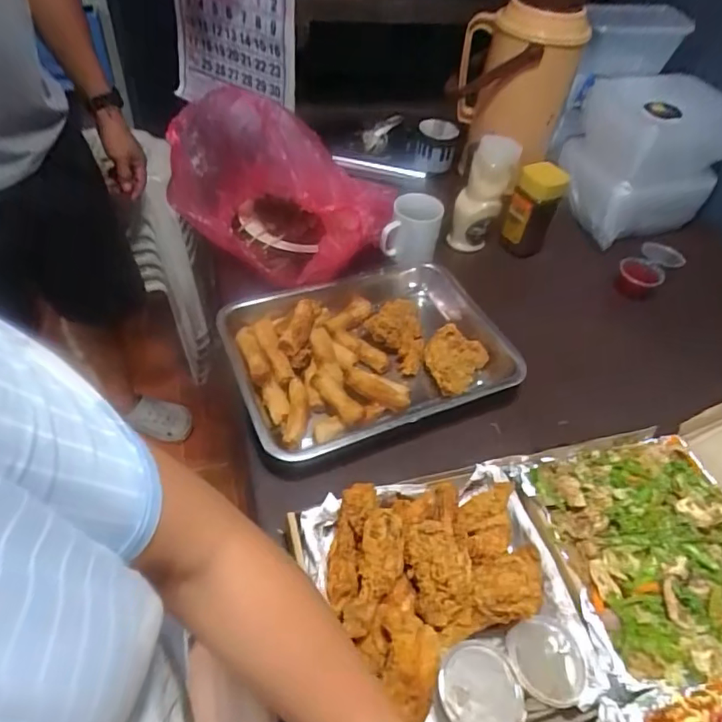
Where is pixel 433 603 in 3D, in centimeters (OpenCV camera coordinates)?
(6.2, 20.9, 45.7)

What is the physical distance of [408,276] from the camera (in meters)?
0.822

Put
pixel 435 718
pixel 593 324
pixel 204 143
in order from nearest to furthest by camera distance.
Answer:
pixel 435 718
pixel 204 143
pixel 593 324

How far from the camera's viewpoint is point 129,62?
1.499m

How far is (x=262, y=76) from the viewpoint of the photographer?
1018 millimetres

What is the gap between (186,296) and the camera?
142.0 cm

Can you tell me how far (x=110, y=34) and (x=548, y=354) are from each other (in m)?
1.473

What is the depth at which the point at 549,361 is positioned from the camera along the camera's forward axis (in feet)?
3.982

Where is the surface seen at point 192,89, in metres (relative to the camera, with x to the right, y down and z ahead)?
(-0.355, -0.572, 1.114)

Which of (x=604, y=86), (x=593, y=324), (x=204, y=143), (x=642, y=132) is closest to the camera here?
(x=204, y=143)

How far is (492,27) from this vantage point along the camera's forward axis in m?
0.822

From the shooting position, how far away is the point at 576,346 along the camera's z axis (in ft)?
3.968

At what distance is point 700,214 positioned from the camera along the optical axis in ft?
3.370

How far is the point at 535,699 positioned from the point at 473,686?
0.178 ft

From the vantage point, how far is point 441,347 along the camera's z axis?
2.383 feet

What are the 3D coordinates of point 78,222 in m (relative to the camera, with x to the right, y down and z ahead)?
(-0.620, -0.304, 1.160)

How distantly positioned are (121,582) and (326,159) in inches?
27.02

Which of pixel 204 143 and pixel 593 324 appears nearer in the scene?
pixel 204 143

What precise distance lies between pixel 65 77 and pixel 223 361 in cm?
82.3

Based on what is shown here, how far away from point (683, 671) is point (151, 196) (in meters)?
1.247

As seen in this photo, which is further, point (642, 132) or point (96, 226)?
point (96, 226)

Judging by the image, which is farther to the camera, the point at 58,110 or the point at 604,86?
the point at 604,86

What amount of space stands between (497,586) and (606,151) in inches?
32.16
